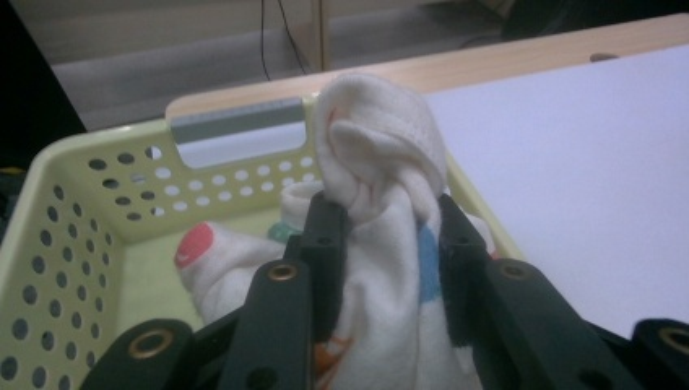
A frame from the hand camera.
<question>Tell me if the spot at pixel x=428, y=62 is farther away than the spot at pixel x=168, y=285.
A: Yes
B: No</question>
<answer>A</answer>
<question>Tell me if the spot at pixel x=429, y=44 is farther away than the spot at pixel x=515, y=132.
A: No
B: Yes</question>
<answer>B</answer>
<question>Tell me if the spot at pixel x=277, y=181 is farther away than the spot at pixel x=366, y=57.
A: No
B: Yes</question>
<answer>A</answer>
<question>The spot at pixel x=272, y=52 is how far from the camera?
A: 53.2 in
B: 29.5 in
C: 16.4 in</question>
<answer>A</answer>
